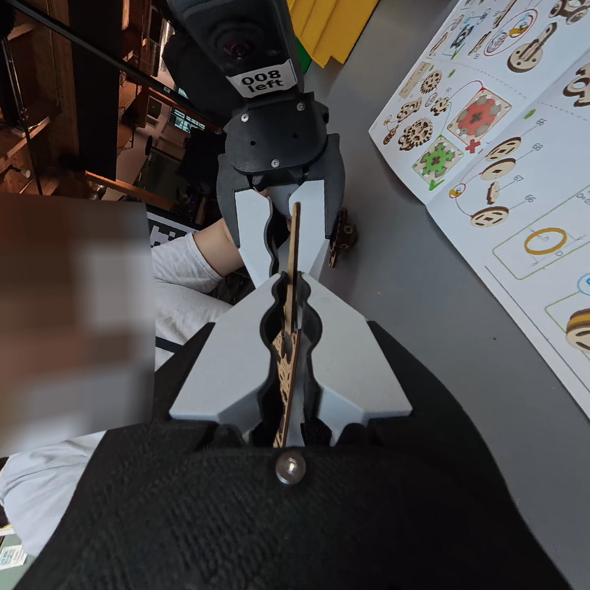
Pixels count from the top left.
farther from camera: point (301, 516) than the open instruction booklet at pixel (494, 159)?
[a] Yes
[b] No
b

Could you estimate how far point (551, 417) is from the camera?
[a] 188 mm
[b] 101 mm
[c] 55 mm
b

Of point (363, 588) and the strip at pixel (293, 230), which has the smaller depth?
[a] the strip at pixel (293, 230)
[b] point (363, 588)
b

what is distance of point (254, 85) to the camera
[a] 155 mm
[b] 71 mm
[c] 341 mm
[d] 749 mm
a

